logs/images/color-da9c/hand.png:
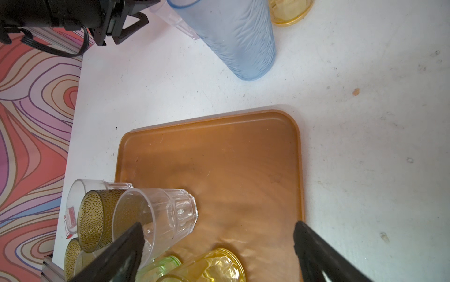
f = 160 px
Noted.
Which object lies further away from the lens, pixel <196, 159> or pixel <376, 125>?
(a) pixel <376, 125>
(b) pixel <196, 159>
b
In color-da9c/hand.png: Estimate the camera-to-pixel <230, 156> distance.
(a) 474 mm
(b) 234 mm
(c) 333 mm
b
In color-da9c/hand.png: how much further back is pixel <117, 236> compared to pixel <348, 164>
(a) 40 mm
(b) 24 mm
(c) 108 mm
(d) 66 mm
a
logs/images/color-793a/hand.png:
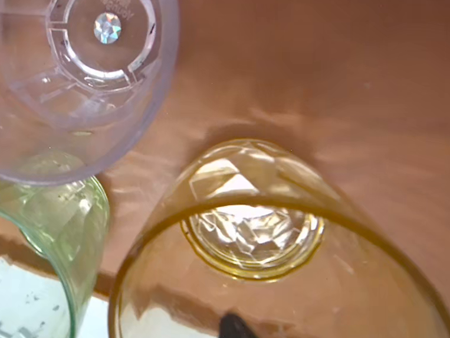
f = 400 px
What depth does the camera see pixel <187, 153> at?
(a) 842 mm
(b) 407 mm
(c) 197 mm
c
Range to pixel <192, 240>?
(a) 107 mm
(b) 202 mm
b
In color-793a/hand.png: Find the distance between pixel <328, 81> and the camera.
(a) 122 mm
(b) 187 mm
b
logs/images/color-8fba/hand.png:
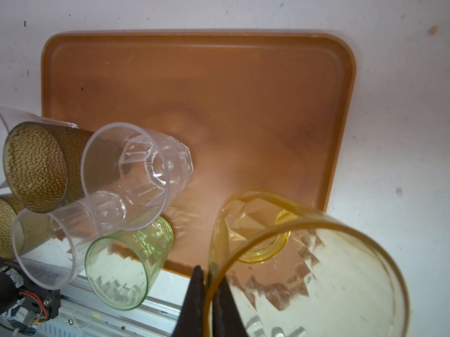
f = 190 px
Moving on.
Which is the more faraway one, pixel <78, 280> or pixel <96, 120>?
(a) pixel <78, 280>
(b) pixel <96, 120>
a
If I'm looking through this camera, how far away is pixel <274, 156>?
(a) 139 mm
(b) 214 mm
b
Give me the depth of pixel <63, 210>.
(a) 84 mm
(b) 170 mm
b
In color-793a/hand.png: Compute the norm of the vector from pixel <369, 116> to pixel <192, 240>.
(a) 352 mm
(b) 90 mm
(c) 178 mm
b
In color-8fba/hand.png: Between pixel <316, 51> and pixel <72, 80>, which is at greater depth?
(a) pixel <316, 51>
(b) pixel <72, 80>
b
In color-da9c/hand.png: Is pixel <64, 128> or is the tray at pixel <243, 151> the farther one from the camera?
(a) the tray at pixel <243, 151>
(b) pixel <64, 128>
b
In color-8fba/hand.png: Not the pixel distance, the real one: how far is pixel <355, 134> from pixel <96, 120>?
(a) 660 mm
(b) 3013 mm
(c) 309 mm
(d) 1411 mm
c
